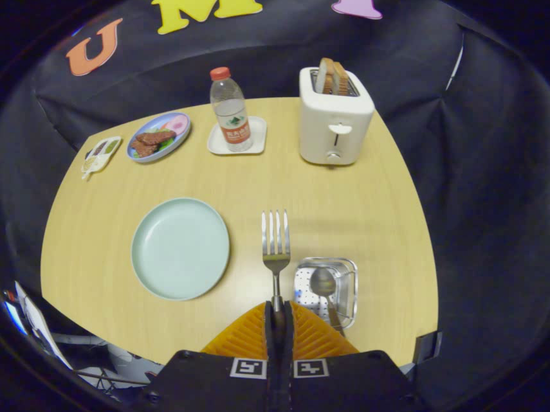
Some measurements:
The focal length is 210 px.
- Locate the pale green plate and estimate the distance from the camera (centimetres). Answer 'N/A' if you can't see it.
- <179, 248>, 34.3 cm
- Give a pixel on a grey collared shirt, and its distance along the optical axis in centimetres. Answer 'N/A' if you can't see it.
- N/A
